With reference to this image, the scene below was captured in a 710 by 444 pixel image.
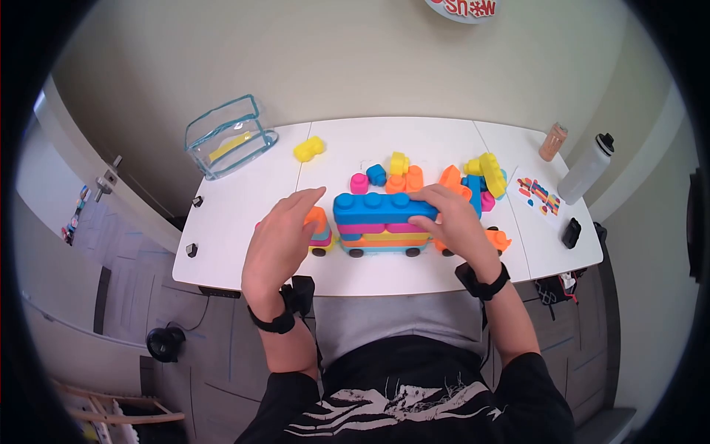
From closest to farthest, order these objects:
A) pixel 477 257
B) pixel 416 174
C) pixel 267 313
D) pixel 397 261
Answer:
pixel 267 313, pixel 477 257, pixel 397 261, pixel 416 174

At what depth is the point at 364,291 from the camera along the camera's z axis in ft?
1.572

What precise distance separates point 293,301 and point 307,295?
2.4 centimetres

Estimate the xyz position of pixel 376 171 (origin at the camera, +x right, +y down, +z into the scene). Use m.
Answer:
(0.041, -0.138, 0.568)

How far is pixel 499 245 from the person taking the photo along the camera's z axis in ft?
1.488

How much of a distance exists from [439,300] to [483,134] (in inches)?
23.16

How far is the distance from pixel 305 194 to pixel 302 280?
12.1 centimetres

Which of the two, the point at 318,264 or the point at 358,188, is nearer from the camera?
the point at 318,264

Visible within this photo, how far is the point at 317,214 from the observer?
15.83 inches

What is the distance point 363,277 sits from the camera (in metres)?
0.489

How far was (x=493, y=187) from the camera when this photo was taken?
47.6 cm

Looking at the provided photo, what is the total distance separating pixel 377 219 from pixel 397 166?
0.720 feet

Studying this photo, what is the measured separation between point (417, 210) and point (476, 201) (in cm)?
23.4

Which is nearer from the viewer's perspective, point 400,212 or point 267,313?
point 267,313

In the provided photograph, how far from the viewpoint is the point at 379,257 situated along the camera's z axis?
19.56 inches

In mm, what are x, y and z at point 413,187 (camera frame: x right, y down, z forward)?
(130, -93, 538)

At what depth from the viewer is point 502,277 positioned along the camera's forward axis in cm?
30.7

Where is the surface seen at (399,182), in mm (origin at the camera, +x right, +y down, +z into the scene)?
(95, -105, 539)

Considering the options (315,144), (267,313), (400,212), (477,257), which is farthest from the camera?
(315,144)

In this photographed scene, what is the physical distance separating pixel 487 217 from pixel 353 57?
2.180ft

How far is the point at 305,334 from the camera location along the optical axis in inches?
13.25

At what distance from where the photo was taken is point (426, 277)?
1.559ft

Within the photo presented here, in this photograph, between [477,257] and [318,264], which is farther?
[318,264]
